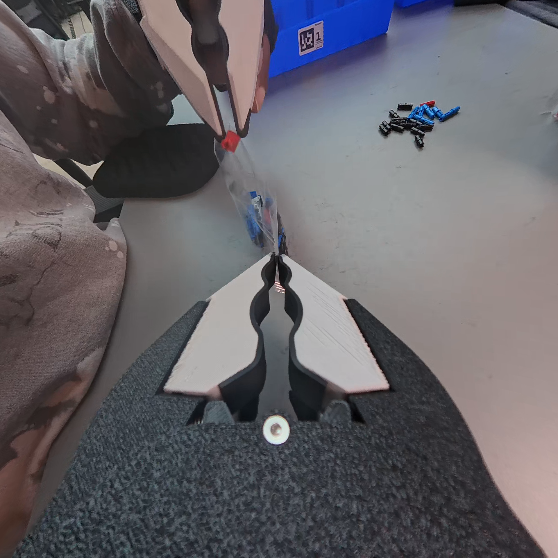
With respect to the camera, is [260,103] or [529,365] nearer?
[529,365]

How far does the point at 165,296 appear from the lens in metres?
0.214

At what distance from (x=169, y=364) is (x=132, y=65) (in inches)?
12.43

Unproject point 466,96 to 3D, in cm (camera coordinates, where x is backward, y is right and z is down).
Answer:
(-26.6, 21.3, -20.8)

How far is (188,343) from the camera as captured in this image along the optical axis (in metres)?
0.078

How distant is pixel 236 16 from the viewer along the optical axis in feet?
0.391

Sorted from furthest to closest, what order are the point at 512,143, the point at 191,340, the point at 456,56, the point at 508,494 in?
the point at 456,56, the point at 512,143, the point at 508,494, the point at 191,340

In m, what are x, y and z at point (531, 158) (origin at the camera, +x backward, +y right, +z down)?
(-0.207, 0.224, -0.107)

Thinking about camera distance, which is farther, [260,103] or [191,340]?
[260,103]

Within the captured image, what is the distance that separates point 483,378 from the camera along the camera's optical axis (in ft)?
0.451

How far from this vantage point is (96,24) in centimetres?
22.5

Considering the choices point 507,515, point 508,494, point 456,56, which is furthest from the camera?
point 456,56

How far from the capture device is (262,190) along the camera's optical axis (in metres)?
0.151

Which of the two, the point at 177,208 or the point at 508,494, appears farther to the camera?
the point at 177,208

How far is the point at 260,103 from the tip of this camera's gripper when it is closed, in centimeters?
11.1

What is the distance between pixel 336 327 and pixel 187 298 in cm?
16.0

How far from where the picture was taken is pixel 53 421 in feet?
0.552

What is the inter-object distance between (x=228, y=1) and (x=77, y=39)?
0.933ft

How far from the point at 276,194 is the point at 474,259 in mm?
184

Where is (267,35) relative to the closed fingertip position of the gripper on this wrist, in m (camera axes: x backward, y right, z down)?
(-0.009, -0.008, -0.154)

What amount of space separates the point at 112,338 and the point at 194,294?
0.079 metres

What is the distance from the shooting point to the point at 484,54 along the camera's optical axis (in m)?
0.299

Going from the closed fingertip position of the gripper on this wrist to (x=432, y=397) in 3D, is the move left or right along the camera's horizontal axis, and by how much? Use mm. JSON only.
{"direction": "right", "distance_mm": 41}

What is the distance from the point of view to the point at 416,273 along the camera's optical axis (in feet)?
0.582

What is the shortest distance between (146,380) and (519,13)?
24.06 inches

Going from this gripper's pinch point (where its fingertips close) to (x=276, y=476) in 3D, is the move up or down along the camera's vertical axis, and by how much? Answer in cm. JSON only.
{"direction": "down", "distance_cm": 5.2}

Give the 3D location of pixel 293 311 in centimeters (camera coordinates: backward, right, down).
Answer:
(-10.6, 0.6, 1.4)
